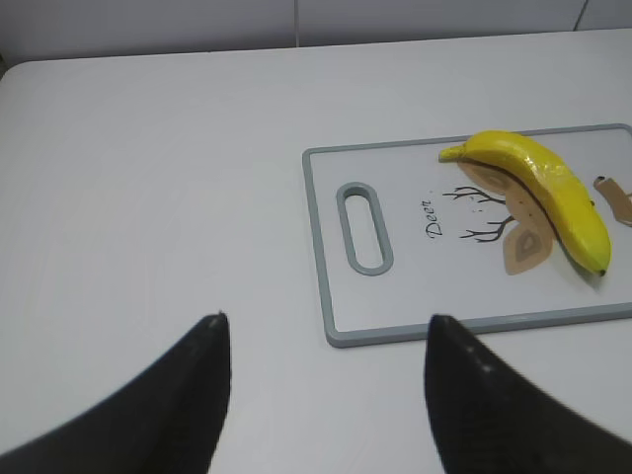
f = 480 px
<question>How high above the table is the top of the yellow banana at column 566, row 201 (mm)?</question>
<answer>36</answer>
